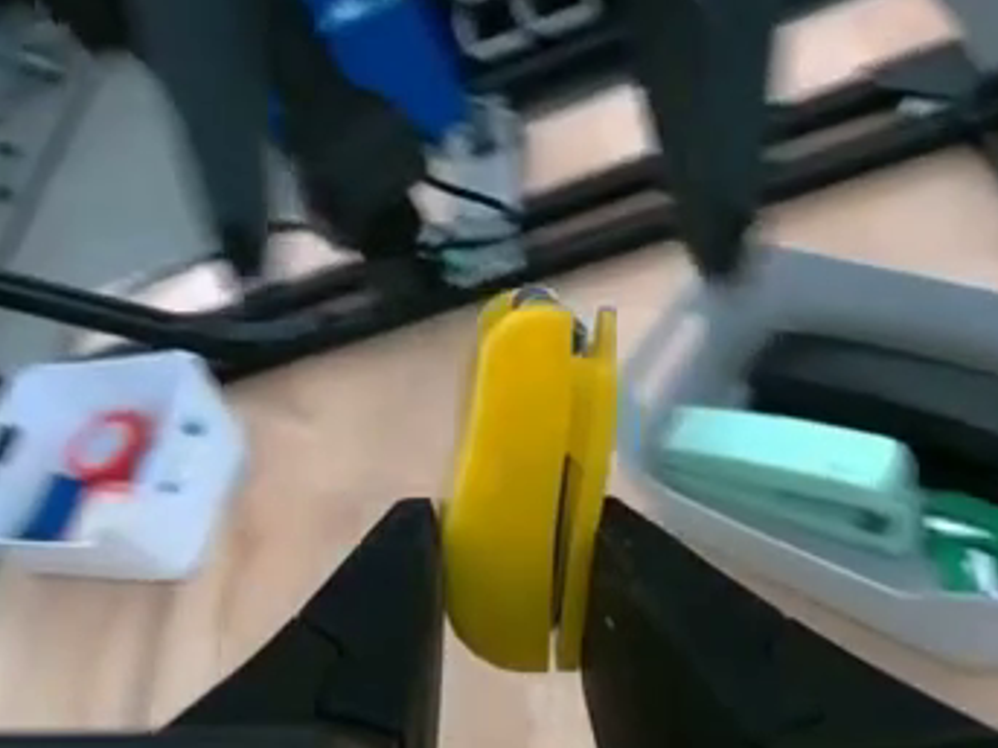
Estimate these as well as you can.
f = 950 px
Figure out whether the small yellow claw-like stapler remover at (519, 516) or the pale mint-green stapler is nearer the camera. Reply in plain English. The small yellow claw-like stapler remover is closer.
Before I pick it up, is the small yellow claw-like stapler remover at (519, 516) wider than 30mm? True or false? false
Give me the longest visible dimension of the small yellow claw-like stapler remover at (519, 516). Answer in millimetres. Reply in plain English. 36mm.
